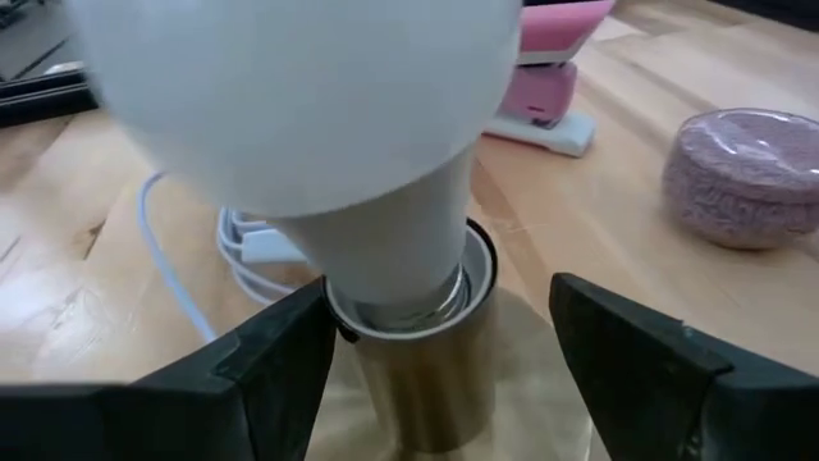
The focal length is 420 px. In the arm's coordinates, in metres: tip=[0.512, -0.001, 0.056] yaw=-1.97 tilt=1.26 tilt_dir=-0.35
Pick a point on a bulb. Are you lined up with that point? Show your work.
Bulb: at (321, 128)
Where the gripper would land if it went straight down: (460, 400)
Error right in the picture ~ -0.011 m
Error up in the picture ~ -0.030 m (measured in the arm's xy plane; from this camera angle, the point appears above the landing spot)
Picture right, in the arm's axes = (cos(yaw), sin(yaw)) = (cos(-1.97), sin(-1.97)) = (-0.389, -0.921)
Picture up, in the arm's axes = (-sin(yaw), cos(yaw)) = (0.921, -0.389)
Move = error right * picture right + error up * picture up = -0.011 * (-0.389, -0.921) + (-0.030) * (0.921, -0.389) = (-0.023, 0.022) m
Goal = tip + move = (0.512, -0.001) + (-0.023, 0.022) = (0.489, 0.021) m
Length of the move = sqrt((-0.023)**2 + 0.022**2) = 0.032 m
Lined up (within 0.02 m)? 0.032 >= 0.02, so no
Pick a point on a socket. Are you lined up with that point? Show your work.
Socket: at (429, 365)
Where the gripper would land if it went straight down: (460, 400)
Error right in the picture ~ -0.005 m
Error up in the picture ~ -0.021 m (measured in the arm's xy plane; from this camera angle, the point appears above the landing spot)
Picture right, in the arm's axes = (cos(yaw), sin(yaw)) = (cos(-1.97), sin(-1.97)) = (-0.389, -0.921)
Picture up, in the arm's axes = (-sin(yaw), cos(yaw)) = (0.921, -0.389)
Move = error right * picture right + error up * picture up = -0.005 * (-0.389, -0.921) + (-0.021) * (0.921, -0.389) = (-0.017, 0.013) m
Goal = tip + move = (0.512, -0.001) + (-0.017, 0.013) = (0.495, 0.012) m
Length of the move = sqrt((-0.017)**2 + 0.013**2) = 0.021 m
Lined up (within 0.02 m)? 0.021 >= 0.02, so no
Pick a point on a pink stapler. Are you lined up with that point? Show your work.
Pink stapler: at (544, 90)
Where the gripper would land if it went straight down: (460, 400)
Error right in the picture ~ 0.059 m
Error up in the picture ~ 0.143 m
Picture right, in the arm's axes = (cos(yaw), sin(yaw)) = (cos(-1.97), sin(-1.97)) = (-0.389, -0.921)
Picture up, in the arm's axes = (-sin(yaw), cos(yaw)) = (0.921, -0.389)
Move = error right * picture right + error up * picture up = 0.059 * (-0.389, -0.921) + 0.143 * (0.921, -0.389) = (0.109, -0.110) m
Goal = tip + move = (0.512, -0.001) + (0.109, -0.110) = (0.621, -0.111) m
Length of the move = sqrt(0.109**2 + (-0.110)**2) = 0.155 m
Lined up (within 0.02 m)? 0.155 >= 0.02, so no
